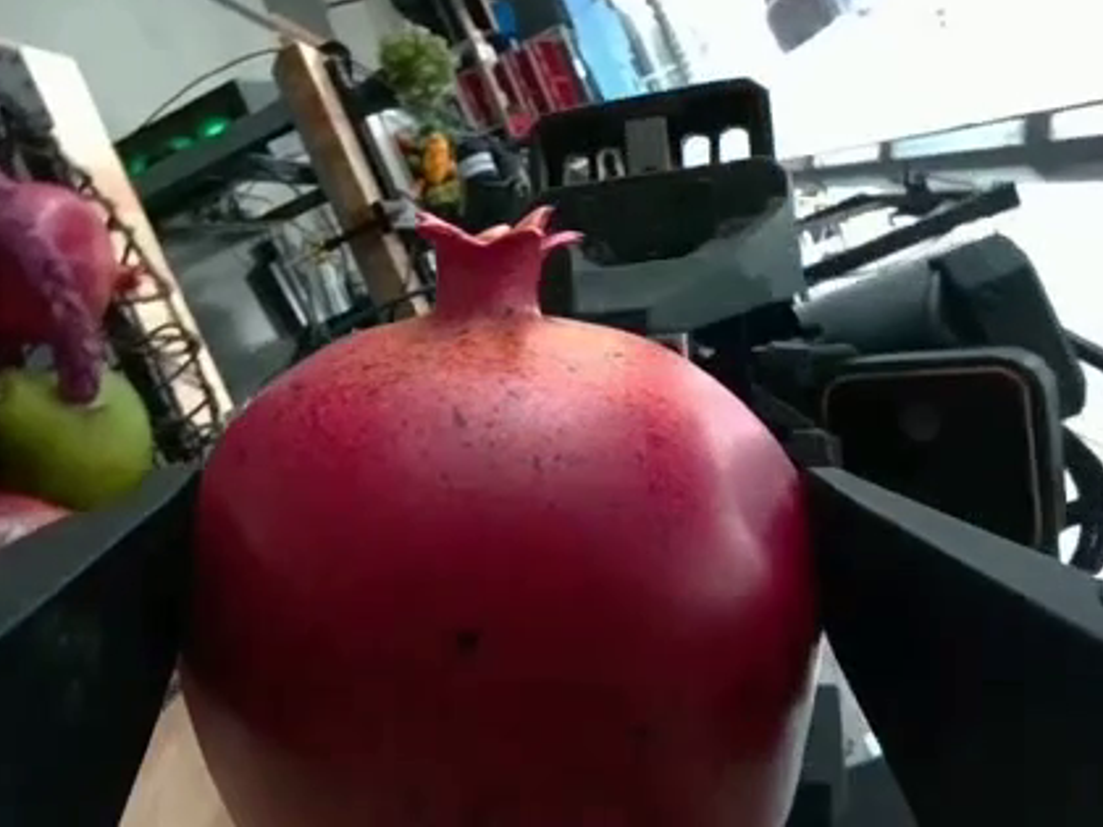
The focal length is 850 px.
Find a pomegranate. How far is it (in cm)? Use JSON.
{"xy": [502, 644], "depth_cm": 7.9}
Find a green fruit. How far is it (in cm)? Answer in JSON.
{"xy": [72, 450], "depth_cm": 39.1}
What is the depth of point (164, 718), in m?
0.506
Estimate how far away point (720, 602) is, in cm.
8.1
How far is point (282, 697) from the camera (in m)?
0.084
